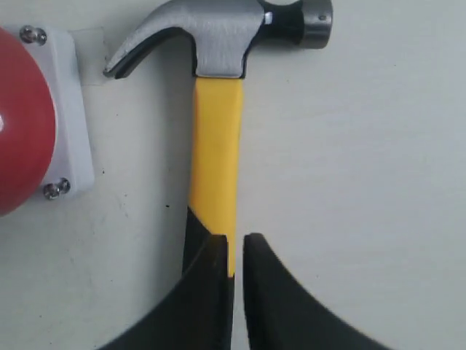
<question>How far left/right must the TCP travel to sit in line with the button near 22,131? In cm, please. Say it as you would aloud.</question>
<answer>Left nine centimetres.</answer>
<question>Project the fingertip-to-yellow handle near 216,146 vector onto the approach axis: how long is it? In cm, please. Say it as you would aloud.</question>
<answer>Seven centimetres.</answer>
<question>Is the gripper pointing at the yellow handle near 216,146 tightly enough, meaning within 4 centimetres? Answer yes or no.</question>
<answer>Yes.</answer>
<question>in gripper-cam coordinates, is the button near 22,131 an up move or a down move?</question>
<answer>Up.</answer>
